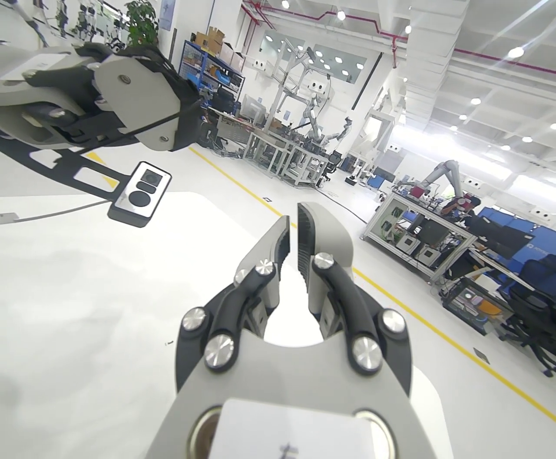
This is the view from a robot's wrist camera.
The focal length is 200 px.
From the camera's point of view, is the point at (x=448, y=52) or the point at (x=179, y=170) farther away? -> The point at (x=448, y=52)
Which has the larger distance to the camera, the point at (x=453, y=90) or the point at (x=484, y=295)? -> The point at (x=453, y=90)
Which of the point at (x=487, y=22) and the point at (x=483, y=67) is the camera farther from? -> The point at (x=483, y=67)
Depth to the point at (x=249, y=228), please. No need to be exact. Don't use digits. -> Two hundred eight centimetres
Straight-line distance, the point at (x=484, y=295) to the point at (x=483, y=67)? No need to be exact. Don't use digits. -> Four hundred sixty-seven centimetres
